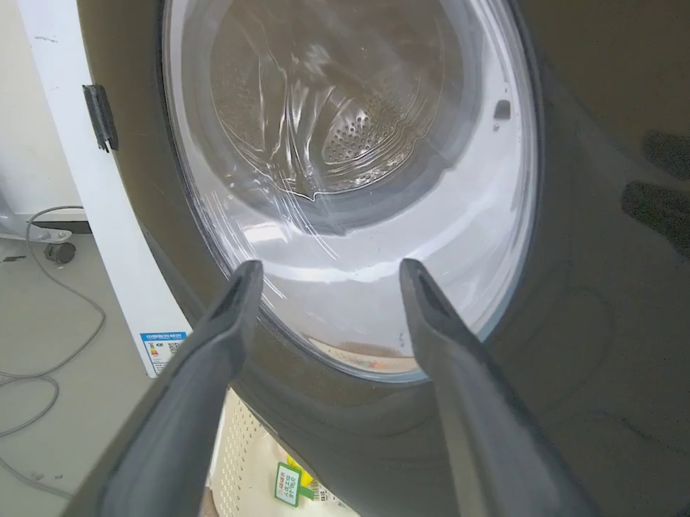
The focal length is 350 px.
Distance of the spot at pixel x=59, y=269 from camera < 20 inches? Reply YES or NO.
NO
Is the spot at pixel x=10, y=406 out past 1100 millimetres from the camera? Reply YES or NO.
NO
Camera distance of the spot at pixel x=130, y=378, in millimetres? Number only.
633
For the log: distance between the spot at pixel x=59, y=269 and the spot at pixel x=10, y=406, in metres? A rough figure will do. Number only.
0.41
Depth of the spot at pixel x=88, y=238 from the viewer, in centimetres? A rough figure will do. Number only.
98
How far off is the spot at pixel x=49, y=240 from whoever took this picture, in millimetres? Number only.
882
